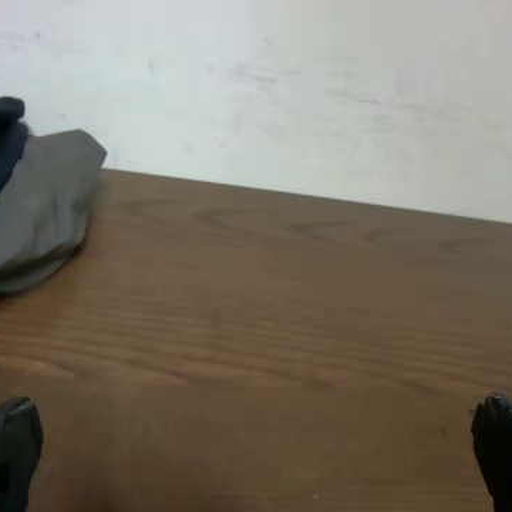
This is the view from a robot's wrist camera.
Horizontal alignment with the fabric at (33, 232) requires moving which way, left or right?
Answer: left
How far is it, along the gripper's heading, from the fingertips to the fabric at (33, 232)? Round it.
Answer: 26 cm
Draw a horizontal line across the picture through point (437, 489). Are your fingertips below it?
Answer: no
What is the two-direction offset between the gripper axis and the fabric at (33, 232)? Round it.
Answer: left 17 cm, down 7 cm
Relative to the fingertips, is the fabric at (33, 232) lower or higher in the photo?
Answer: higher
